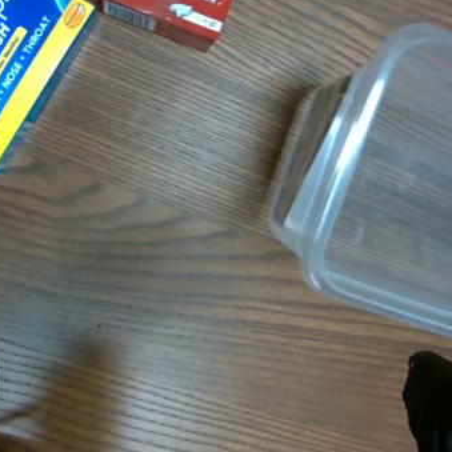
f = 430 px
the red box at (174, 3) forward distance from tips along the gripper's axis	19.8cm.
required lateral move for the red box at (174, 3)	Left.
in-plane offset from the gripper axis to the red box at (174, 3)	Left 1.3cm, up 7.2cm.
